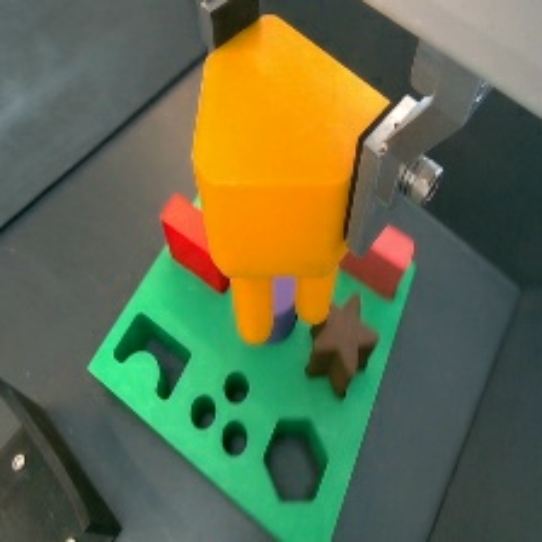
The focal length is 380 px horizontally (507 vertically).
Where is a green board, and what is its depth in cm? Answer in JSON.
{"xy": [223, 402], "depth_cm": 32.3}
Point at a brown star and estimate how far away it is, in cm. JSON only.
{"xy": [342, 347], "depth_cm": 29.6}
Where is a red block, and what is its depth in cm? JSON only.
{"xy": [182, 223], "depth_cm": 33.4}
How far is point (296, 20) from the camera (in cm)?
47.8
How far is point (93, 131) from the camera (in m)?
0.485
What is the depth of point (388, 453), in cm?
35.9
